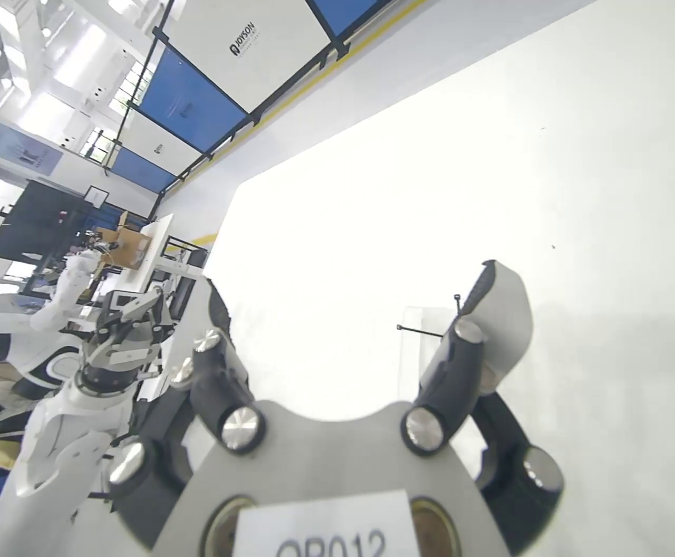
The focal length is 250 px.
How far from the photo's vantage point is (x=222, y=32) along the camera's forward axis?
2129mm

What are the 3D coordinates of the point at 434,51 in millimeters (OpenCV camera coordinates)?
(541, -1258, 1407)

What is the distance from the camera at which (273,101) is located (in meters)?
2.750

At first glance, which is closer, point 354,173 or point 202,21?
point 354,173

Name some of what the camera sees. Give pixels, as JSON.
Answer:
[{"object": "clear tray", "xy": [411, 364]}]

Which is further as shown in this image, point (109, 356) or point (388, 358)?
point (109, 356)

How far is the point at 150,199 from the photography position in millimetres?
4772

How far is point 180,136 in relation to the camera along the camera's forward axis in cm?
351.2

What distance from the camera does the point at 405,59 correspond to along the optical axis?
1549 mm

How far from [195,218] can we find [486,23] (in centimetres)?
342.7

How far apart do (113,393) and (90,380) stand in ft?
0.120

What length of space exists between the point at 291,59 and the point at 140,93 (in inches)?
84.75

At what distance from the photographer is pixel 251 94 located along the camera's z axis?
2682 millimetres

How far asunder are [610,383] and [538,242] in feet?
0.392

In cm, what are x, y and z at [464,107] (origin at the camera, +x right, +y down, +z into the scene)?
(16.7, -21.4, 32.4)

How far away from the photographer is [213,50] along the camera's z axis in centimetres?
228.1

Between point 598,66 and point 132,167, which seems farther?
point 132,167

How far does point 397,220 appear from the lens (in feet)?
1.095
